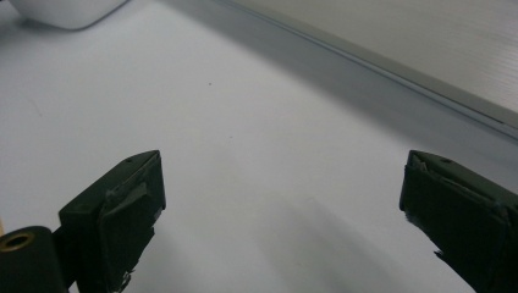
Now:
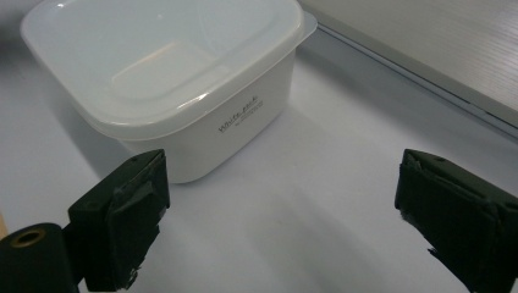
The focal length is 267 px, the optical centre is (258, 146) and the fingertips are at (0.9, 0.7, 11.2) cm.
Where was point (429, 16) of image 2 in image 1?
[445, 30]
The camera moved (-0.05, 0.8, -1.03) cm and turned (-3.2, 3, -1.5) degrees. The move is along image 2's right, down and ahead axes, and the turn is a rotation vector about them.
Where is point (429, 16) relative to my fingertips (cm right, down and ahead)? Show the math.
In image 1: (445, 30)
Lens distortion: small
With the camera's turn undone = (445, 30) rotated by (3.2, -3, 1.5) degrees = (432, 21)
Shift in y = 21 - 16 = 5 px, too small to triangulate
Estimated depth ≈ 20.3 cm
Right of the camera ≈ 13.2 cm
Down from the camera ≈ -10.0 cm
From the fingertips = (right, down, depth) - fingertips = (13.2, -10.0, 20.3) - (0.9, 0.7, 11.2) = (12.3, -10.7, 9.1) cm
Between the fingers? no
